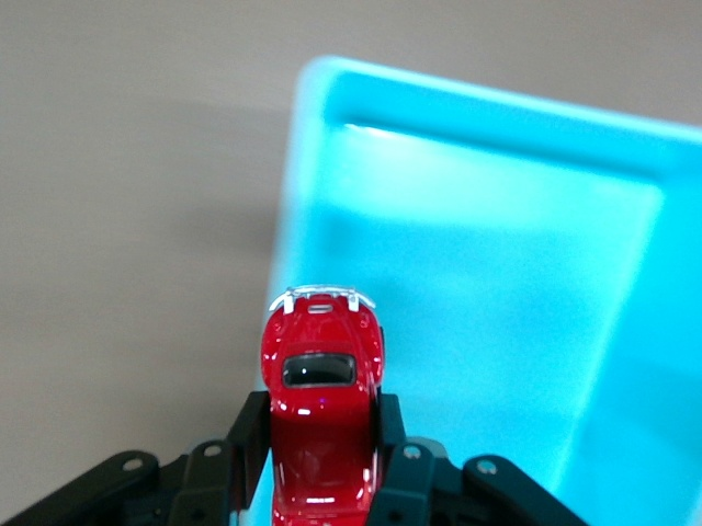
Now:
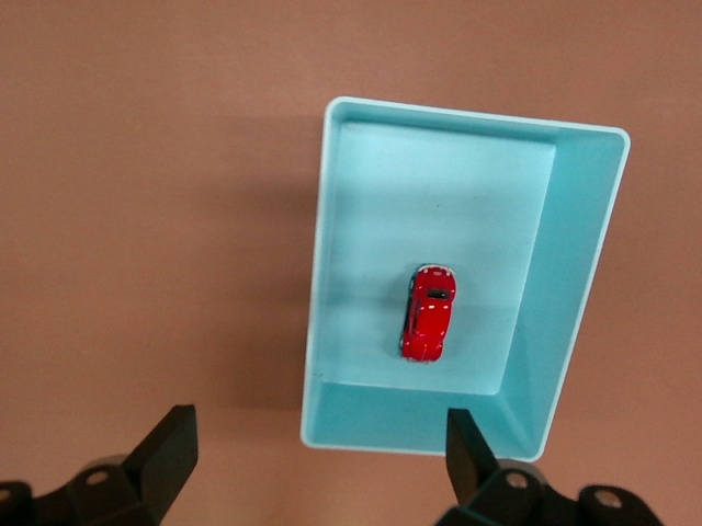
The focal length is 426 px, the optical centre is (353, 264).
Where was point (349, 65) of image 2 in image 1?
[357, 35]
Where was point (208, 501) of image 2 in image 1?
out of view
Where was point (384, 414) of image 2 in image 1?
out of view
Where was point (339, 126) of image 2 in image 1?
[334, 125]
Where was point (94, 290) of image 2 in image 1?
out of view
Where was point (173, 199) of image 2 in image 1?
[81, 215]
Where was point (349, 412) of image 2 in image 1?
out of view
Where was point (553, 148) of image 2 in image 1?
[659, 190]
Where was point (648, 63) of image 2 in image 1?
out of view
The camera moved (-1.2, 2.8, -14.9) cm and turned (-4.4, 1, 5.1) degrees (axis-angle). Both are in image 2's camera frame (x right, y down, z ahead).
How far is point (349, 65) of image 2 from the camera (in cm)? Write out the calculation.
In image 1: (357, 35)
Lens distortion: small
Corrected for the turn = (357, 35) rotated by (4.4, -1, -5.1) degrees = (327, -8)
Disparity in y = -8 − 65 = -73 px
Pixels from centre = -8 − 264 = -272 px
Depth = (focal length × move down − pixels from centre × move ahead) ÷ disparity = (426 × 2.8 − (-272) × (-14.9)) ÷ (-73) = (1192.8 − 4052.8) ÷ (-73) = -2860 ÷ (-73) = 39.2 cm
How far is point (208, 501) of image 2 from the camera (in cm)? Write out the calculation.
In image 1: out of view, so can't triangulate
Depth ≈ 54.8 cm
